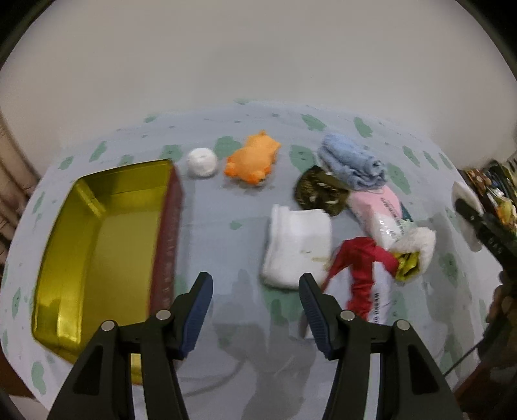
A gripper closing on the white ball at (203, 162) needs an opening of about 4.3 cm.
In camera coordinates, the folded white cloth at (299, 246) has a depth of 18.7 cm.
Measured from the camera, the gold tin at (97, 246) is 20.3 cm away.
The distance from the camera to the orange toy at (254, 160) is 22.7 cm.
